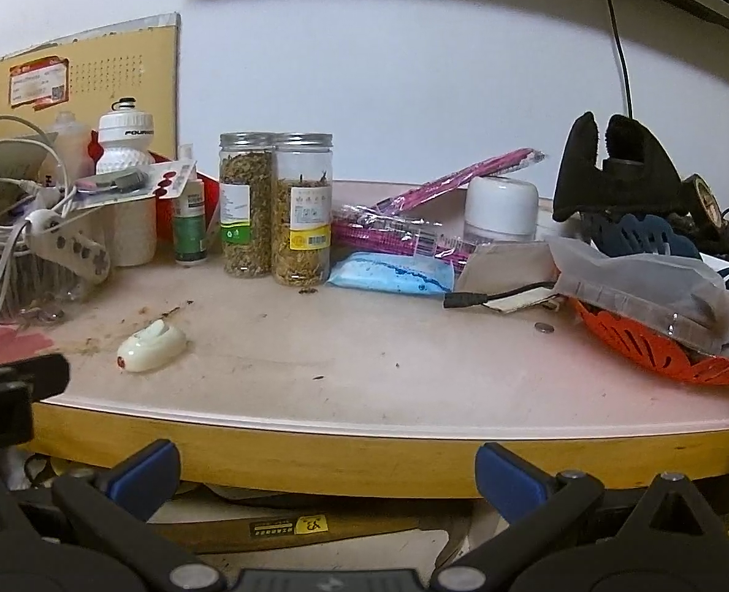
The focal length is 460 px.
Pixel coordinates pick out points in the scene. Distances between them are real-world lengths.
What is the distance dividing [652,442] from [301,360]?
249 millimetres

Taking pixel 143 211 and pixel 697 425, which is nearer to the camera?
pixel 697 425

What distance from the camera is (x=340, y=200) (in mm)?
517

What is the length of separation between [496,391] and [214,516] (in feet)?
0.889

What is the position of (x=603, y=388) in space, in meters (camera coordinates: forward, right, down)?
(0.292, 0.173, 0.062)

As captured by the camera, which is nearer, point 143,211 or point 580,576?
point 580,576

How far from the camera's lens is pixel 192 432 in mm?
240

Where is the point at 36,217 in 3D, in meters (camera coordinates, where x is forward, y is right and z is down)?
(0.293, -0.258, -0.070)

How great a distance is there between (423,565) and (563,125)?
1.861ft

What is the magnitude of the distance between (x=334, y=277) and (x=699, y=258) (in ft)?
1.066

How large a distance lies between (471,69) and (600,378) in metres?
0.432

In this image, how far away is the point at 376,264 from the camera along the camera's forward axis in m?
0.450

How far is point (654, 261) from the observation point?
10.43 inches

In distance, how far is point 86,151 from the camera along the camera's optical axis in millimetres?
468

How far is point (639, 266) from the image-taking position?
0.886 ft

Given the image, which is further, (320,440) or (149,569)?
(320,440)

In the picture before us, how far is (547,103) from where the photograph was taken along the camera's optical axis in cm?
55.6

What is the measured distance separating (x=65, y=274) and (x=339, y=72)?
1.351 feet

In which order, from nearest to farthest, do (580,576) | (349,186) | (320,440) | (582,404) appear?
(580,576) < (320,440) < (582,404) < (349,186)

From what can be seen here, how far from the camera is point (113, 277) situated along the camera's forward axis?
44.2cm

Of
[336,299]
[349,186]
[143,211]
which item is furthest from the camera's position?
[349,186]

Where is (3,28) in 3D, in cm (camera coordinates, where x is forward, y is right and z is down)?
(47.3, -56.9, -46.5)

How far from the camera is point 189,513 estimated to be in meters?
0.364
